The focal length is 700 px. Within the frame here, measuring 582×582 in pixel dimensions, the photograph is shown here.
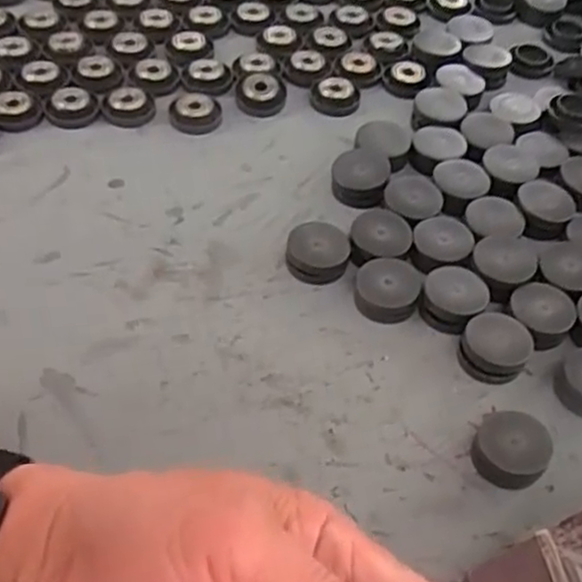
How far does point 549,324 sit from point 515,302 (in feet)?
0.07

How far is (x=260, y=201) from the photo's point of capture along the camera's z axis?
1.383 feet

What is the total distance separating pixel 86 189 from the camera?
41.8 centimetres

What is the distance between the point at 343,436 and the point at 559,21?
0.39 m

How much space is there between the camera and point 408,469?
304 millimetres

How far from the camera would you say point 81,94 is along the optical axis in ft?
1.52

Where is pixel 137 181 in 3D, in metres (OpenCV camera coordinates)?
(-0.089, -0.061, 0.426)

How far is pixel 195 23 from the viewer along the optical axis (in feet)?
1.73

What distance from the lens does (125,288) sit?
1.213ft

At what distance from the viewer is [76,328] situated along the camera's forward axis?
0.35m

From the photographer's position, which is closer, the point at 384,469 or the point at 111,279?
the point at 384,469

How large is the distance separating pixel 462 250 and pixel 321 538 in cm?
22.4

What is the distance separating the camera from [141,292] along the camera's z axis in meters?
0.37

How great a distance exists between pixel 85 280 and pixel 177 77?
0.567 ft

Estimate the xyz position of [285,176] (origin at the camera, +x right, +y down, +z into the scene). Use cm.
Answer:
(-0.3, -6.5, 43.5)

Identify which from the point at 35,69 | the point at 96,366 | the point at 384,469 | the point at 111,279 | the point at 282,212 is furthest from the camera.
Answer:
the point at 35,69

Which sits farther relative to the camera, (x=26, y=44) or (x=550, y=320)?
(x=26, y=44)

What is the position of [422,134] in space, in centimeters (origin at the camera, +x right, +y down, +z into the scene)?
(8.0, -9.2, 44.6)

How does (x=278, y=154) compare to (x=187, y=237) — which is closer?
(x=187, y=237)

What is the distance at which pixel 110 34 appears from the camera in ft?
1.68

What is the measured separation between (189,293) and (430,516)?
0.17 meters

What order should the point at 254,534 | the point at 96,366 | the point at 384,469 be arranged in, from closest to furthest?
the point at 254,534
the point at 384,469
the point at 96,366

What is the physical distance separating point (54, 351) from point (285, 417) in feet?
0.39
